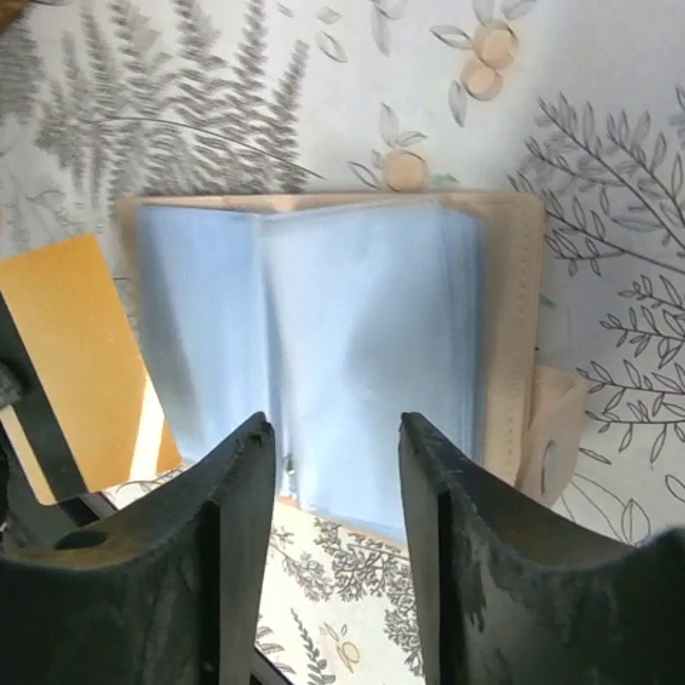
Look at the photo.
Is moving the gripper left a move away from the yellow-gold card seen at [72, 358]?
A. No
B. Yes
A.
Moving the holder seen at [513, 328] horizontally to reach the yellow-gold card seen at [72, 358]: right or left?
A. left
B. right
A.
